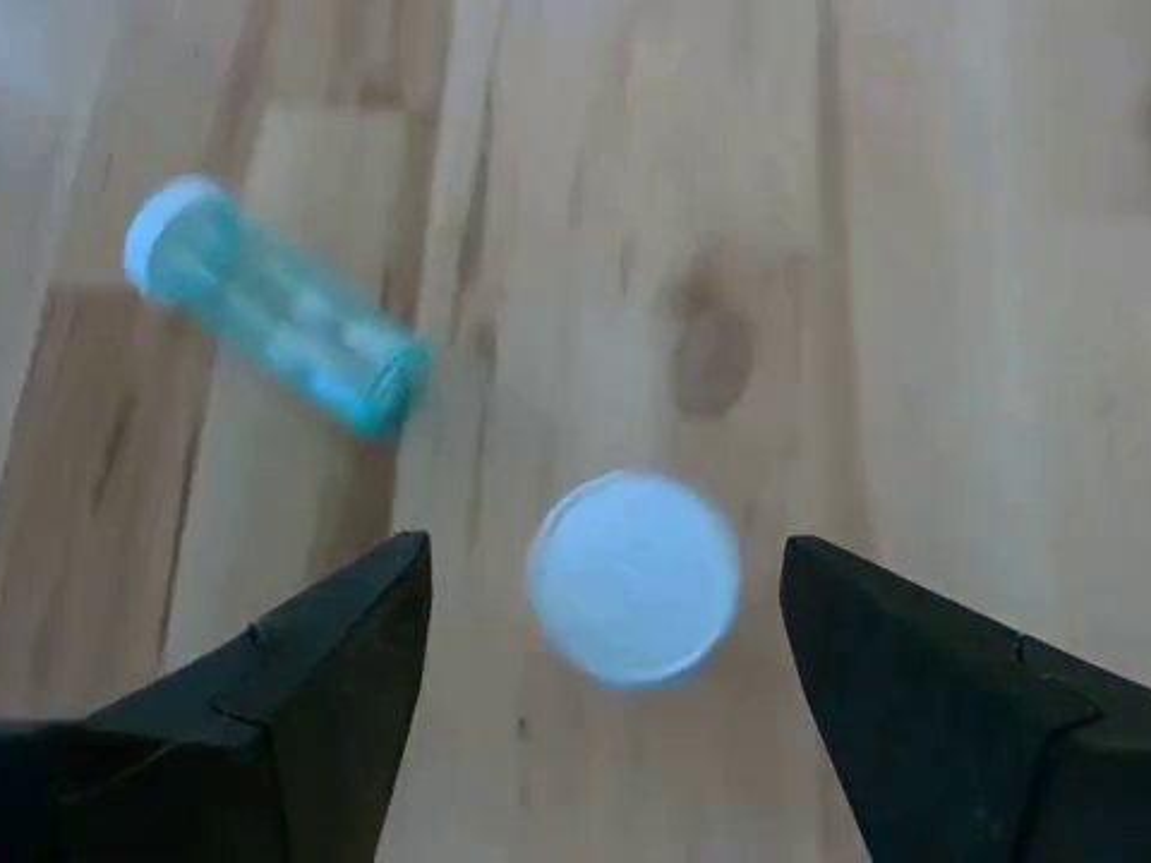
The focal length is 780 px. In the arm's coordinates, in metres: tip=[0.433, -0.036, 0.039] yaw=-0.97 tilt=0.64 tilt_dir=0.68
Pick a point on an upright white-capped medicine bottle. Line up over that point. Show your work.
Upright white-capped medicine bottle: pixel (634, 578)
Going straight down, the gripper lands at: (623, 573)
Error right in the image ≈ 0.001 m
Error up in the image ≈ -0.002 m
Image right, in the arm's axes = (cos(yaw), sin(yaw)) = (cos(-0.97), sin(-0.97)) = (0.565, -0.825)
Image up, in the arm's axes = (-sin(yaw), cos(yaw)) = (0.825, 0.565)
Move = error right · image right + error up · image up = 0.001 · (0.565, -0.825) + (-0.002) · (0.825, 0.565) = (-0.001, -0.002) m
Target = tip + move = (0.433, -0.036) + (-0.001, -0.002) = (0.432, -0.038) m
Distance to move = √((-0.001)² + (-0.002)²) = 0.002 m
Lined up before moving (within 0.02 m)? 0.002 < 0.02, so yes
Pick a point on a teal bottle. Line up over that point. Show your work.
Teal bottle: pixel (279, 312)
Going straight down, the gripper lands at: (623, 573)
Error right in the image ≈ -0.069 m
Error up in the image ≈ 0.057 m
Image right, in the arm's axes = (cos(yaw), sin(yaw)) = (cos(-0.97), sin(-0.97)) = (0.565, -0.825)
Image up, in the arm's axes = (-sin(yaw), cos(yaw)) = (0.825, 0.565)
Move = error right · image right + error up · image up = -0.069 · (0.565, -0.825) + 0.057 · (0.825, 0.565) = (0.008, 0.089) m
Target = tip + move = (0.433, -0.036) + (0.008, 0.089) = (0.441, 0.053) m
Distance to move = √(0.008² + 0.089²) = 0.089 m
Lined up before moving (within 0.02 m)? 0.089 ≥ 0.02, so no
